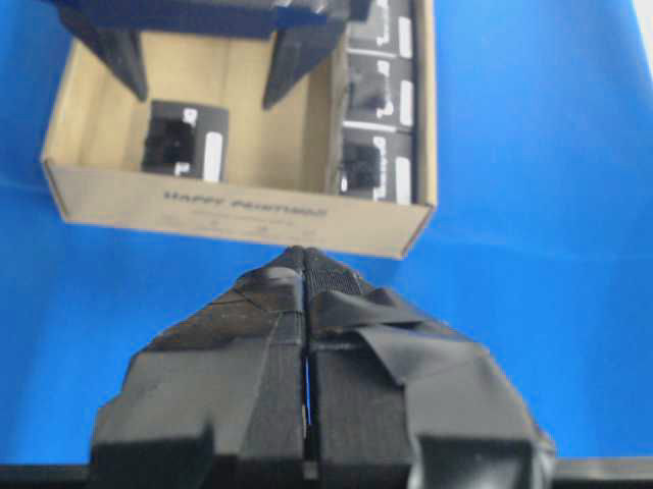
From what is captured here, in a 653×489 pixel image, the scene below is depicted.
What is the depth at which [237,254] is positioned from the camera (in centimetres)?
42.8

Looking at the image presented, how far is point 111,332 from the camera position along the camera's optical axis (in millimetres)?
391

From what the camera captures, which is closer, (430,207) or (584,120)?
(430,207)

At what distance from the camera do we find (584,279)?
468 mm

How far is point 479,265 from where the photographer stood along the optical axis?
0.458 m

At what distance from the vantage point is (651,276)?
1.575 ft

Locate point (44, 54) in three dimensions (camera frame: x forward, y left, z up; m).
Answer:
(0.474, 0.198, 0.137)

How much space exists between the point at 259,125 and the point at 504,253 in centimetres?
20.0

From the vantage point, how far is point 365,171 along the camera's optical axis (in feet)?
1.382

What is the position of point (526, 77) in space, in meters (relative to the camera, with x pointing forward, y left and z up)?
(0.550, -0.180, 0.138)

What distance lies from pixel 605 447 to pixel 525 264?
13.2cm

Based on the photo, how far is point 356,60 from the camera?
0.458 meters

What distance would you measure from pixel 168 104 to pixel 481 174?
9.31 inches

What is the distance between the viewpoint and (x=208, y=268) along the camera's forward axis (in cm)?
42.0

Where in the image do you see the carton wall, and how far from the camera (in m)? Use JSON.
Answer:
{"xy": [236, 204], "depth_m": 0.393}

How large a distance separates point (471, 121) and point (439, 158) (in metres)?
0.050
